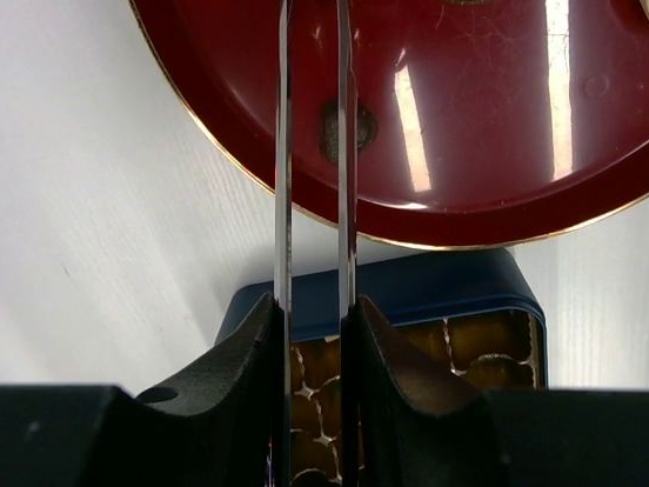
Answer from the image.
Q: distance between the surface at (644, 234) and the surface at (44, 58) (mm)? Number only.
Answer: 340
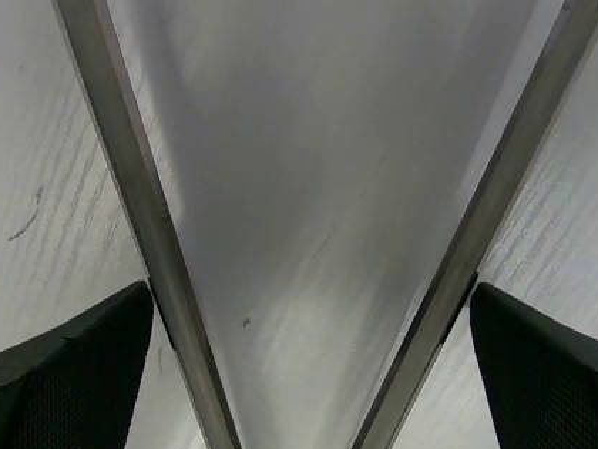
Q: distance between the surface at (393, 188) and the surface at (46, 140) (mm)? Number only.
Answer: 87
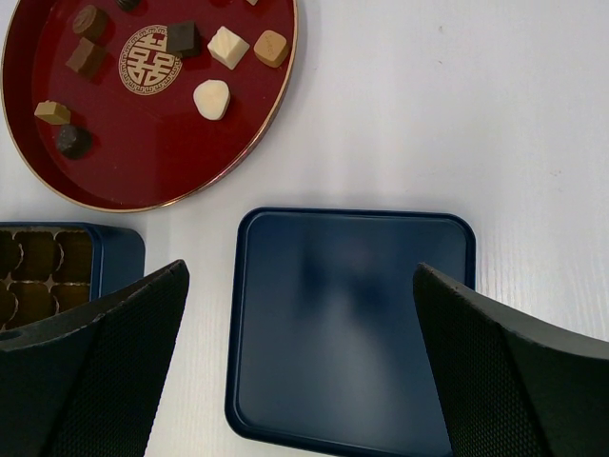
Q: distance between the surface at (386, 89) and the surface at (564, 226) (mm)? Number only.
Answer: 171
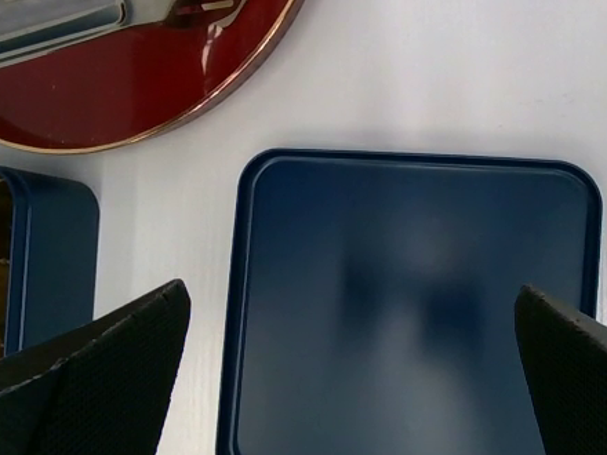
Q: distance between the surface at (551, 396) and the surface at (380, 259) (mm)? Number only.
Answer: 167
